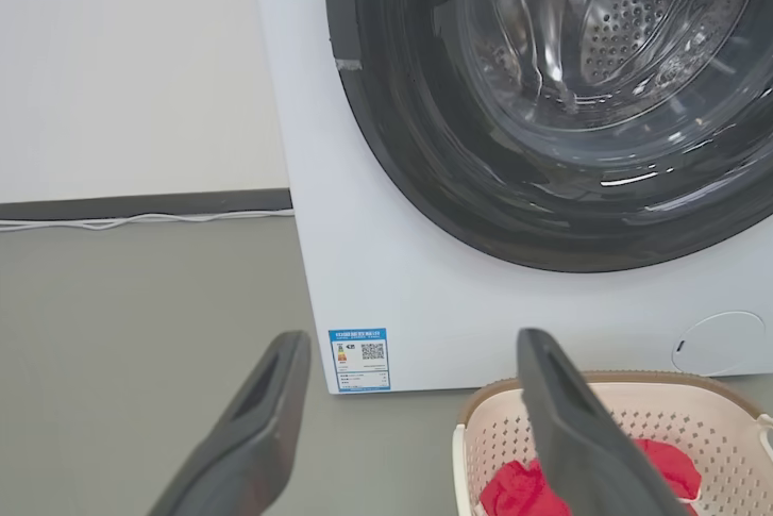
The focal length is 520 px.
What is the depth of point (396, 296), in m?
0.616
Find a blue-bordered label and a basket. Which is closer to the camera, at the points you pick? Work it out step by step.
Blue-bordered label: pixel (359, 349), depth ≈ 67.4 cm
Basket: pixel (681, 410), depth ≈ 55.3 cm
Compare the depths: 55.3 < 67.4
Answer: basket
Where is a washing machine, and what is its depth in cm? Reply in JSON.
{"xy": [605, 88], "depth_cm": 49.6}
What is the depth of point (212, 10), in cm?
103.6
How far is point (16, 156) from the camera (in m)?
1.219
